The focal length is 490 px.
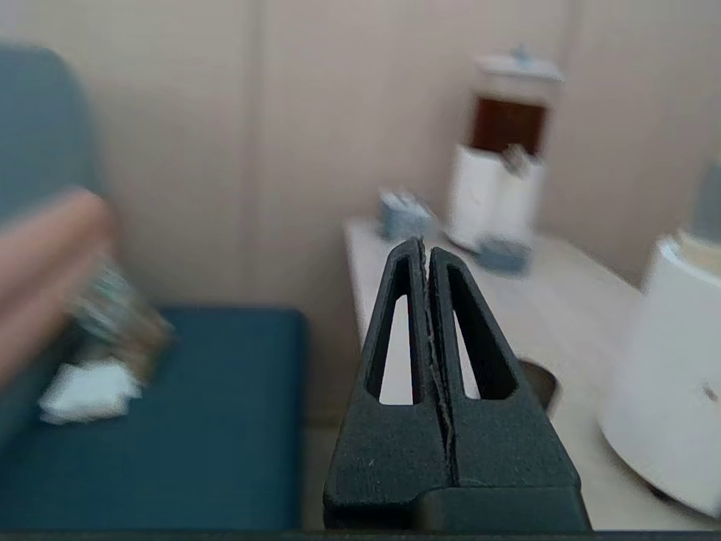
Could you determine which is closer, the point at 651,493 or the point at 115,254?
the point at 651,493

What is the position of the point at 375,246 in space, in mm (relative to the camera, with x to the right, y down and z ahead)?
(37, -59, 1241)

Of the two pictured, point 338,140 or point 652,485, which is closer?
point 652,485

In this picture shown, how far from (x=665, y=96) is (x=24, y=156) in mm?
1704

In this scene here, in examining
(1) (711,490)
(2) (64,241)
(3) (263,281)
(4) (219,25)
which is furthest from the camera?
(3) (263,281)

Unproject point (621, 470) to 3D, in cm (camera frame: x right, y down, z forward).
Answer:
(29.7, 22.8, 54.0)

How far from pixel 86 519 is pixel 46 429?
0.266 m

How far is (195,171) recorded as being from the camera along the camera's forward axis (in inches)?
55.68

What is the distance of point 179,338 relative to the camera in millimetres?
1315

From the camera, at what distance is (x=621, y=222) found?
162.0cm

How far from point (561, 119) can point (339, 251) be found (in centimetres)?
78.4

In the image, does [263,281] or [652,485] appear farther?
[263,281]

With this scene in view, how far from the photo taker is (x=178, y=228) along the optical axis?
1477 millimetres

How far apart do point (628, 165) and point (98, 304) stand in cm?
156.5

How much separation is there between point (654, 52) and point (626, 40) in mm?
101

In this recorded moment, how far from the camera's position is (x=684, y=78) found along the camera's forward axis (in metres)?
1.447

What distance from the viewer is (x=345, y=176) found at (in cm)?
146.9

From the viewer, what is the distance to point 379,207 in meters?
1.514

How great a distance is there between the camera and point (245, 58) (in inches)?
51.70

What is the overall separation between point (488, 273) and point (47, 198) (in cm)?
99.1

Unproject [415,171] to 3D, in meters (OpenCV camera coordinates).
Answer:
(0.167, -0.299, 1.484)

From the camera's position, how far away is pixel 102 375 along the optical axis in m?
1.072

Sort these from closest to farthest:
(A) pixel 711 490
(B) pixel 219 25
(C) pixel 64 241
(A) pixel 711 490 → (C) pixel 64 241 → (B) pixel 219 25
